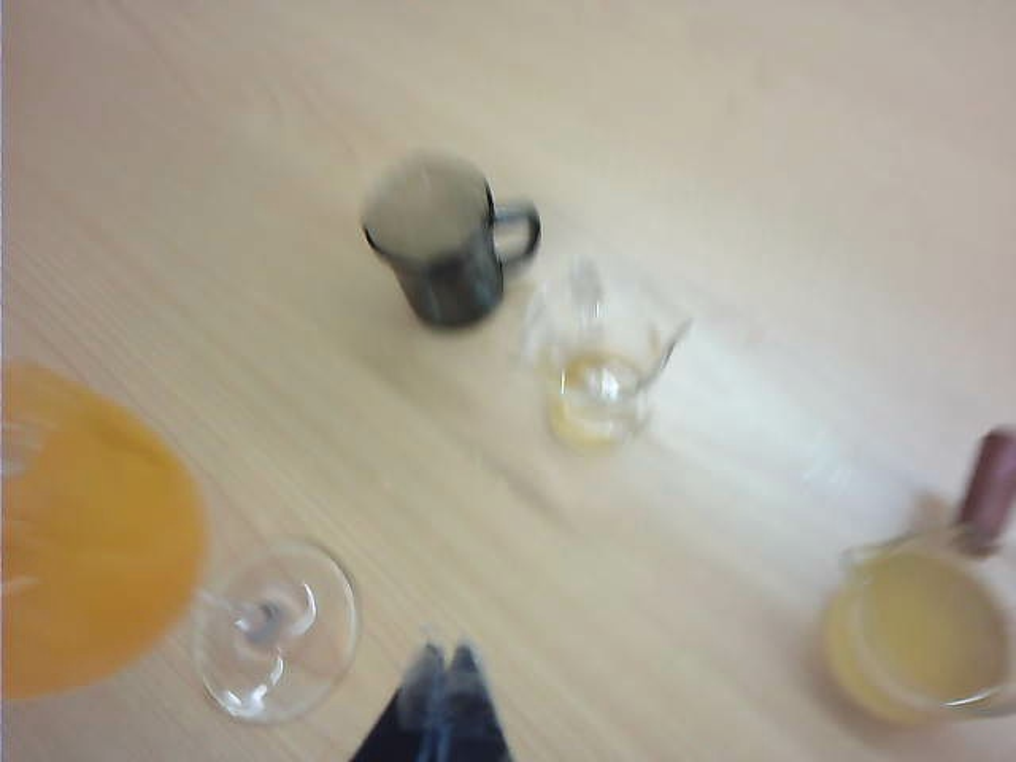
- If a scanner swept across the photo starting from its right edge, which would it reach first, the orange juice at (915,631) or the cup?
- the orange juice
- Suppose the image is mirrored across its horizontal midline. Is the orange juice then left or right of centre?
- right
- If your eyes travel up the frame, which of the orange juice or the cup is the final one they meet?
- the cup
